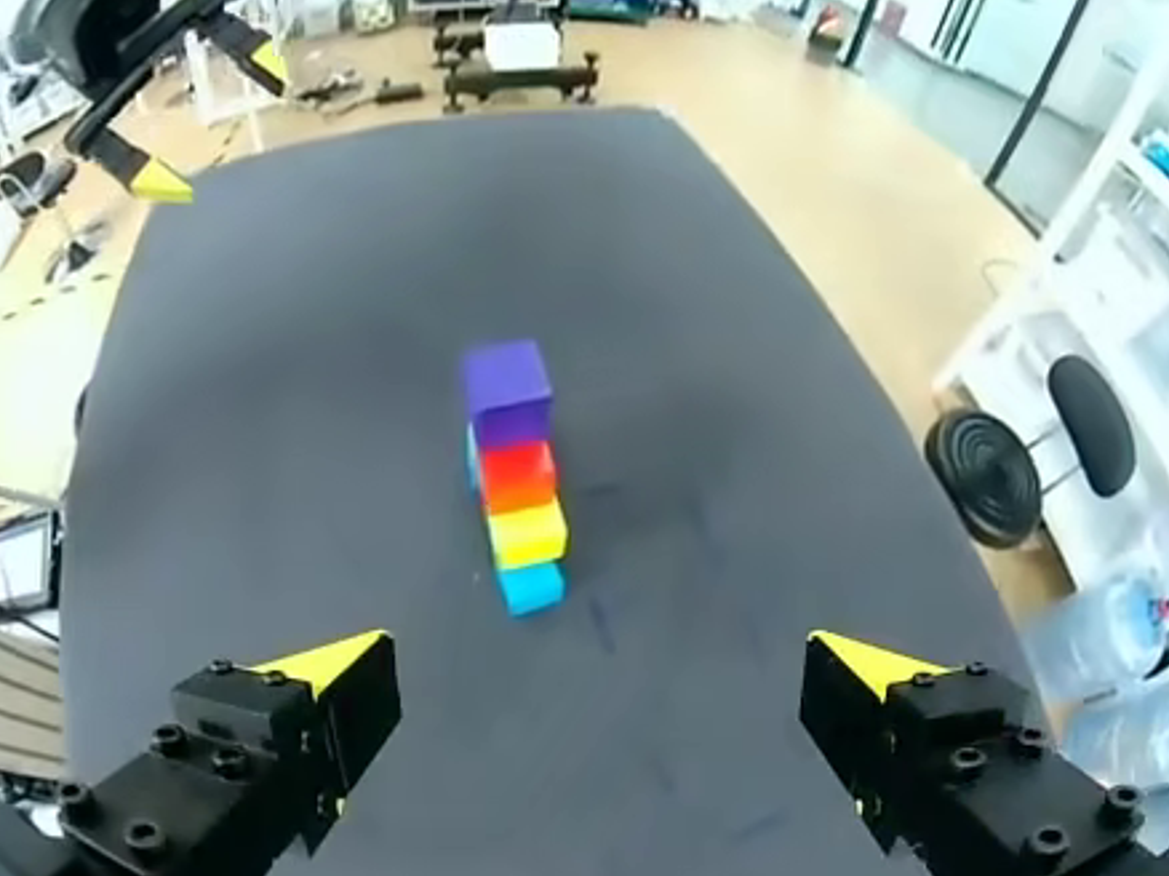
the purple cube located at column 505, row 375 aperture needed ... 3.4 cm
the yellow cube located at column 529, row 535 camera depth ... 24.3 cm
distance camera to the purple cube located at column 505, row 375 ... 23.3 cm
